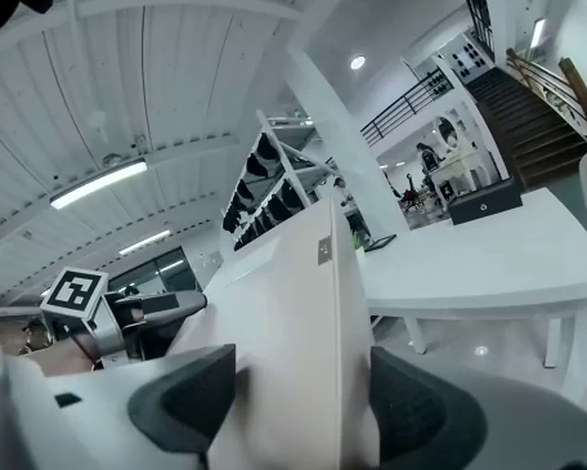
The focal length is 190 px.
<question>Depth order question: does the folder at (300, 312) come after the spot at (201, 113) going away from the camera? (yes/no)</question>
<answer>no</answer>
<question>What depth would a depth sensor at the camera report for the spot at (475, 182) in m?</question>
<answer>roughly 2.17 m</answer>
<question>From the camera, how far is the spot at (364, 206) in m?</question>
<answer>roughly 1.54 m</answer>
<question>Can you tell how far the spot at (252, 200) is from the camera in m?</question>
<answer>roughly 2.02 m</answer>
<question>Is the spot at (408, 168) nearer the camera than the spot at (134, 277), or is it the reverse?</question>
<answer>the spot at (134, 277)</answer>
<question>What's the depth to the spot at (265, 134) in m?</question>
<answer>roughly 1.42 m</answer>
